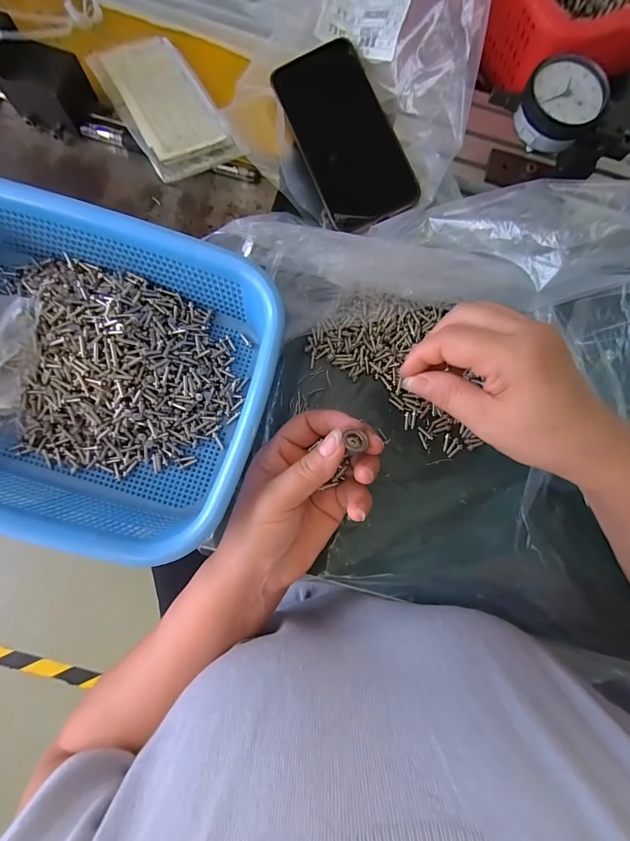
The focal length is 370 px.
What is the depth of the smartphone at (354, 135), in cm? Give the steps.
Edges: (309, 52), (381, 221)
True size across the view ≈ 15.5 cm
Size in pixels = √((381 - 309)² + (221 - 52)²) = 184 px
Depth = focal length × true size / size in pixels = 370 × 15.5 / 184 = 31.2 cm
